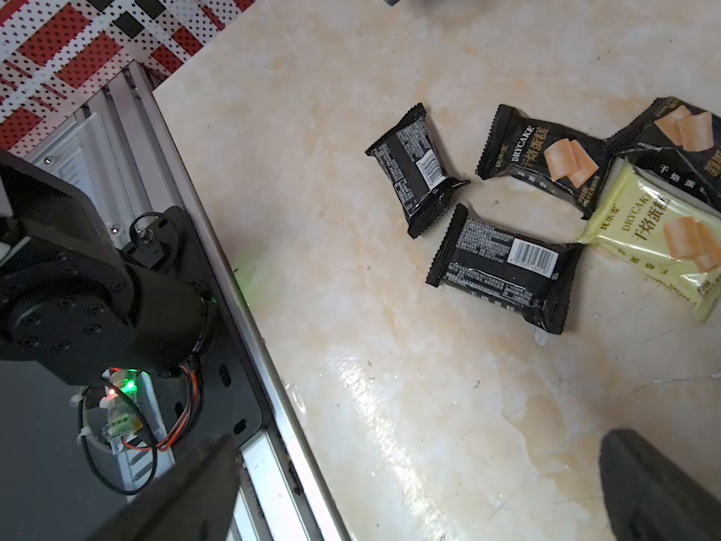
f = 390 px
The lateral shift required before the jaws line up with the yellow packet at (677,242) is 14.0 cm right.
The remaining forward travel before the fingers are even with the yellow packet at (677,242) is 12.7 cm.
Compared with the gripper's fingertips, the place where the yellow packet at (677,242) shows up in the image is higher.
